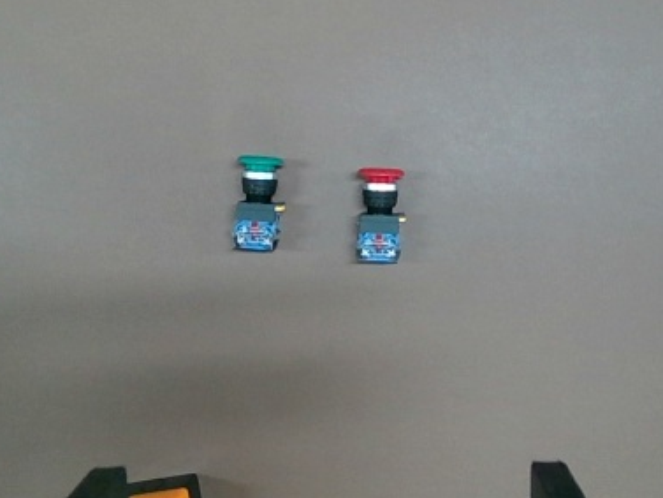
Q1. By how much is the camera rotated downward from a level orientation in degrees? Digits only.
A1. 83

